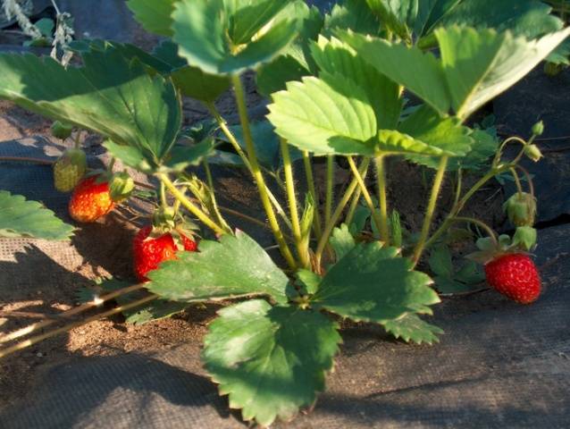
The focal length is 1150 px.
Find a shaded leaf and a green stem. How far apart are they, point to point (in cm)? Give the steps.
Shaded leaf: at (220, 273), depth ≈ 55.1 cm
Green stem: at (258, 172), depth ≈ 57.5 cm
Difference across the image ≈ 5.3 cm
Depth difference = 57.5 - 55.1 = 2.4 cm
Distance = √(difference across the image² + depth difference²) = √(5.3² + 2.4²) = 5.8 cm
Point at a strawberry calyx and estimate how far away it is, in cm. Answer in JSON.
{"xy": [504, 245], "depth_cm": 61.6}
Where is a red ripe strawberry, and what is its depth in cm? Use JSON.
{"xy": [155, 250], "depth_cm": 60.4}
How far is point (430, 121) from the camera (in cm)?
54.5
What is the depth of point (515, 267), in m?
0.603
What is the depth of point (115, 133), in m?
0.557
